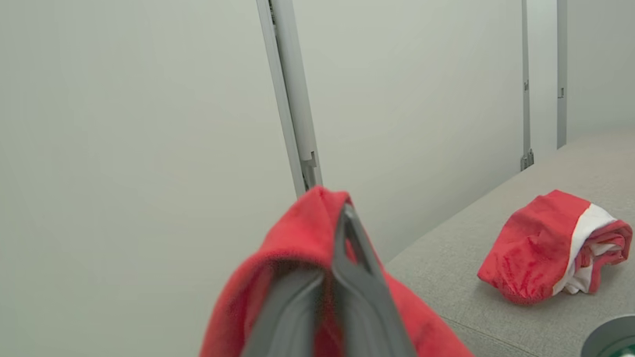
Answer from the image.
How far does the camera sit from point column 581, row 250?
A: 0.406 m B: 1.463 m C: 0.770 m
A
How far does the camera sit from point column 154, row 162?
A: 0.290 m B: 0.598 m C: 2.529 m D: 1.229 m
B
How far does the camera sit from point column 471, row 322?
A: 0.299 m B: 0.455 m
B
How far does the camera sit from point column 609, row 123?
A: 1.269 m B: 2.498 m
A
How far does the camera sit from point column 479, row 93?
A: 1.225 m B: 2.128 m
A
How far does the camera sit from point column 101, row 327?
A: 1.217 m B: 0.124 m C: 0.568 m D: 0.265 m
C
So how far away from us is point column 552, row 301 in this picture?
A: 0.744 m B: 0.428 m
B
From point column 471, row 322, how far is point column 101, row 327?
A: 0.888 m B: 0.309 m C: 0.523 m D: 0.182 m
C
